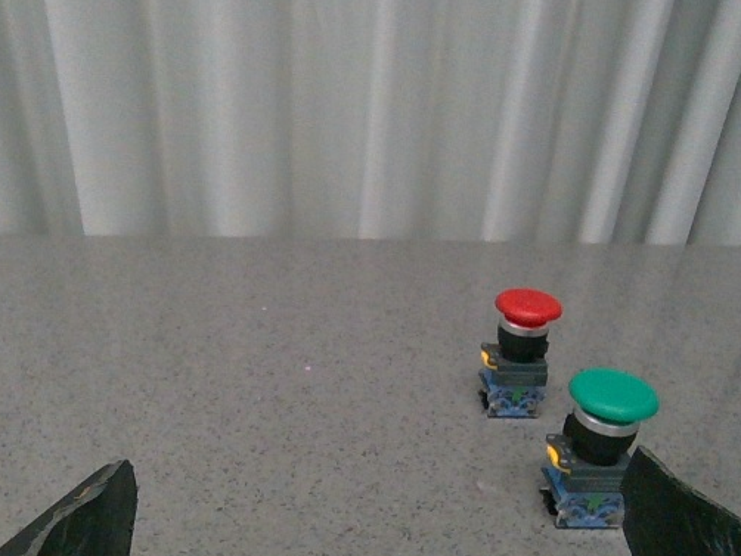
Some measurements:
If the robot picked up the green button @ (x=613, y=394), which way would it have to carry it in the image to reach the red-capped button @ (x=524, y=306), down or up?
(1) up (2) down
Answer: 1
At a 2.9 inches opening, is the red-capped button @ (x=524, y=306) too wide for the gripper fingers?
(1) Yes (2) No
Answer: 2
